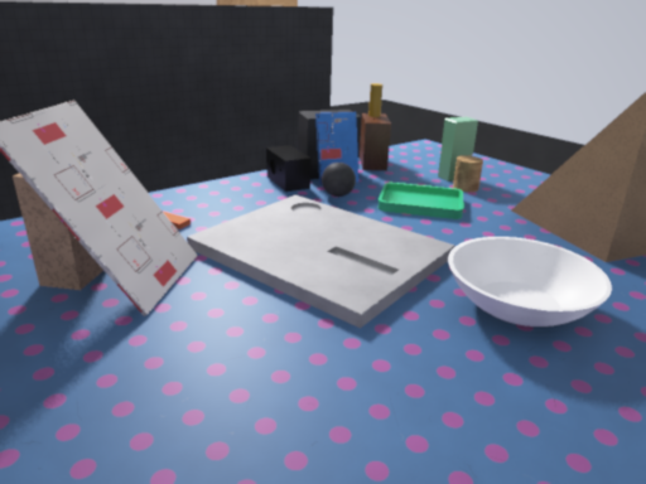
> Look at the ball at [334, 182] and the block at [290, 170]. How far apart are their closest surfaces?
Approx. 2 centimetres.
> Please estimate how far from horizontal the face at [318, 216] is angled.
Approx. 7°.
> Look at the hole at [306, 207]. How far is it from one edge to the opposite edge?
Approx. 3 centimetres.
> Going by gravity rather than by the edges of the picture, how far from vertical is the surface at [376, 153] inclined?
Approx. 0°.
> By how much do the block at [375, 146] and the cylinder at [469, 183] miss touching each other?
Approx. 10 centimetres.
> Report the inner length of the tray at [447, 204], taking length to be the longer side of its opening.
Approx. 9 centimetres.
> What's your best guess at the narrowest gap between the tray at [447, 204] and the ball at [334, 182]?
Approx. 3 centimetres.
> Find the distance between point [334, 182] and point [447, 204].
Approx. 13 centimetres.
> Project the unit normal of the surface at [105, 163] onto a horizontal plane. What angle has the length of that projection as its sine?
Approx. 54°.
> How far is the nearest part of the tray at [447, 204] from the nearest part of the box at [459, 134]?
Approx. 6 centimetres.
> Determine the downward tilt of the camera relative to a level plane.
Approx. 25°.
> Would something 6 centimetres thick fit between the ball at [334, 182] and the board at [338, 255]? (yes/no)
No.
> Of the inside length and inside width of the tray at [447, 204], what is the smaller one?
Approx. 6 centimetres.
